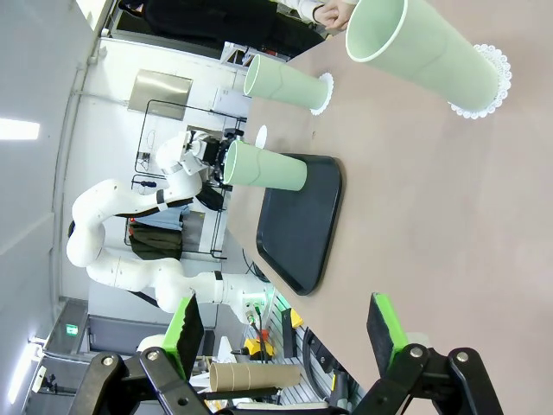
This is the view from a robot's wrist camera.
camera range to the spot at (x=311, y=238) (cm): 58.9
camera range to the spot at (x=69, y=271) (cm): 385.0
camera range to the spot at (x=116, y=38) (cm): 344.6
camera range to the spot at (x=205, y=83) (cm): 405.2
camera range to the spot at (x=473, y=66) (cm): 23.0
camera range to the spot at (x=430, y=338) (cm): 30.6
